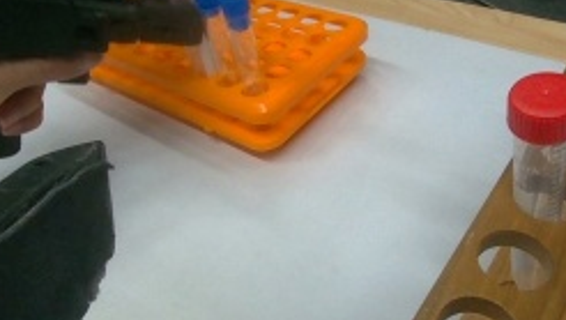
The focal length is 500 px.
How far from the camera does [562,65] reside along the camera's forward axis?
36.1 cm

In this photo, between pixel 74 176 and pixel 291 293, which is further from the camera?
pixel 291 293

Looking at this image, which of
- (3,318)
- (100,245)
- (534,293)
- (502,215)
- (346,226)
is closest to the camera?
(3,318)

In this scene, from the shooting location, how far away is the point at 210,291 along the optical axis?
0.267 m

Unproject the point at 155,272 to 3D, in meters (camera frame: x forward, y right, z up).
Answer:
(0.281, -0.070, -0.062)

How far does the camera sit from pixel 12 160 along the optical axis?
1.234 feet

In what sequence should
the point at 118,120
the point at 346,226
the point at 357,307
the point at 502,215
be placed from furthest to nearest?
1. the point at 118,120
2. the point at 346,226
3. the point at 357,307
4. the point at 502,215

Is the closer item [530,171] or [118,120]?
[530,171]

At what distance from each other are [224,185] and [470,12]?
0.313m

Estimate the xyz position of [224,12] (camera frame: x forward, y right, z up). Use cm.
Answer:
(27.1, -3.2, 8.1)

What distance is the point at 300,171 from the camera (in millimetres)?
322

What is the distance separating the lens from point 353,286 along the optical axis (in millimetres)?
255

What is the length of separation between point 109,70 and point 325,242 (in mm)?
238

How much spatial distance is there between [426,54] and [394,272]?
209 millimetres

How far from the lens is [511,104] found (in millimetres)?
142

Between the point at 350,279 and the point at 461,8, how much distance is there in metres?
0.344

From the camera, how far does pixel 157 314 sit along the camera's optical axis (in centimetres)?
26.2

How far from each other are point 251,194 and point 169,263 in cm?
6.4

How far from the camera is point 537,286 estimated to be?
0.524 ft

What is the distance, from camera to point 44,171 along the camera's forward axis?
0.253 ft

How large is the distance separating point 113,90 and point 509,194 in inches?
13.52

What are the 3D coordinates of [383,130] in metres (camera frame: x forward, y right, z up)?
(0.338, 0.069, 0.021)

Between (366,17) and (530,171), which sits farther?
(366,17)
